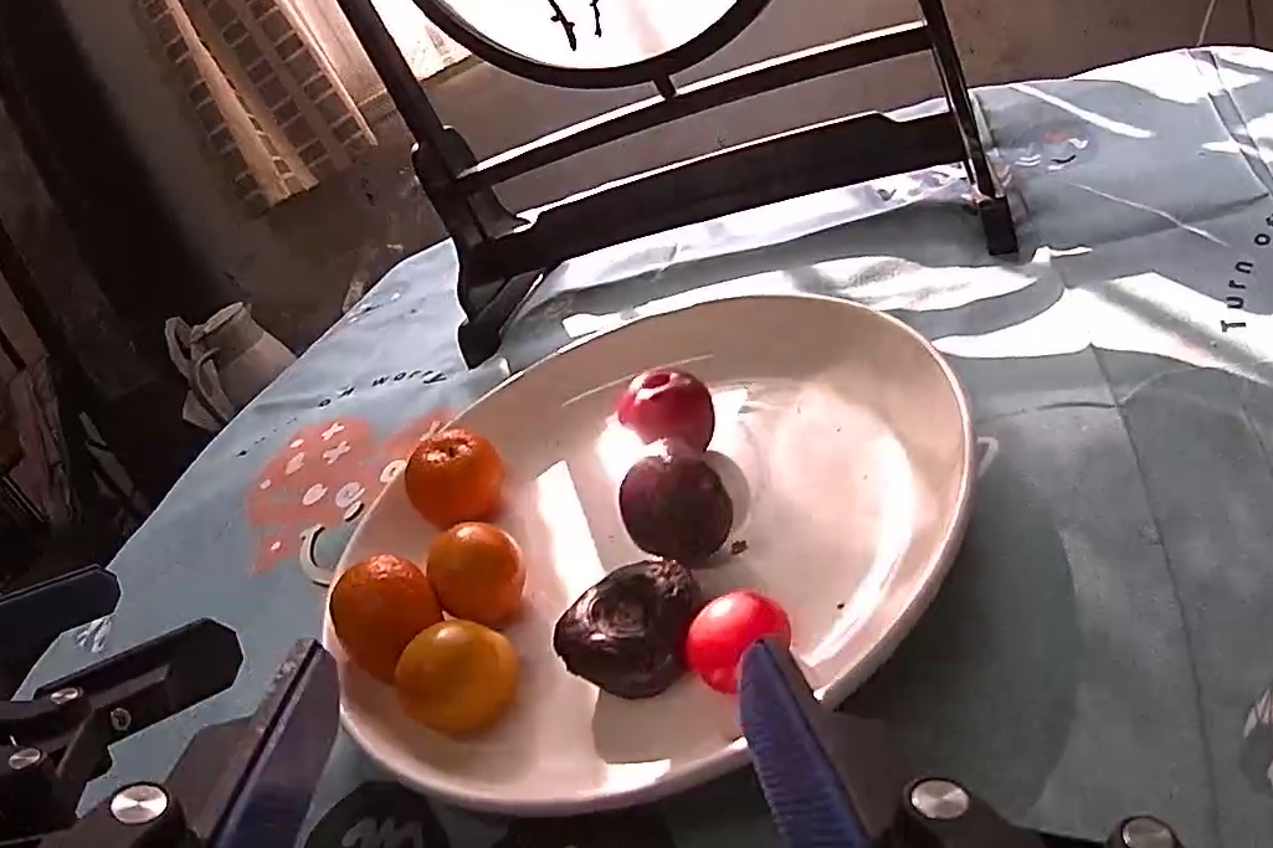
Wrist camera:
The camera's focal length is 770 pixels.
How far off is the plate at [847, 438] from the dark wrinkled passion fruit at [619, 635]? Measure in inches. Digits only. 4.8
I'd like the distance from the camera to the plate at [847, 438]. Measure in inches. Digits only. 10.8
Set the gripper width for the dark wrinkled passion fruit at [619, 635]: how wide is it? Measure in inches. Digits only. 1.8
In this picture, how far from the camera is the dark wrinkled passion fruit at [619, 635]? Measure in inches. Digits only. 8.8
